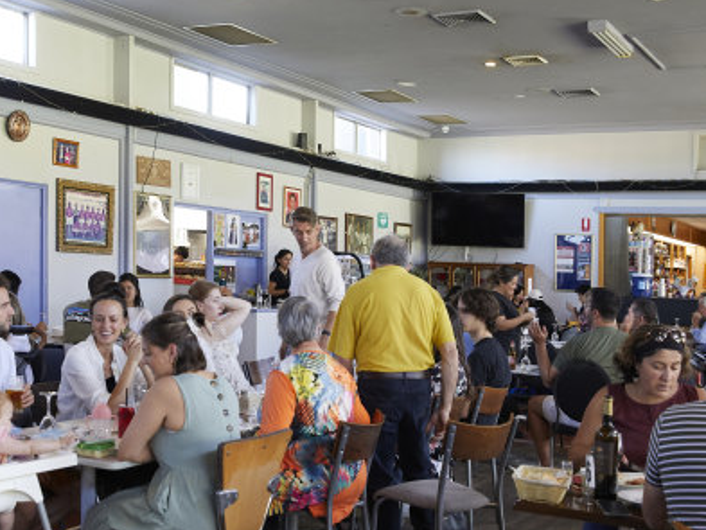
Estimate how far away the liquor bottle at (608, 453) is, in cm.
329.5
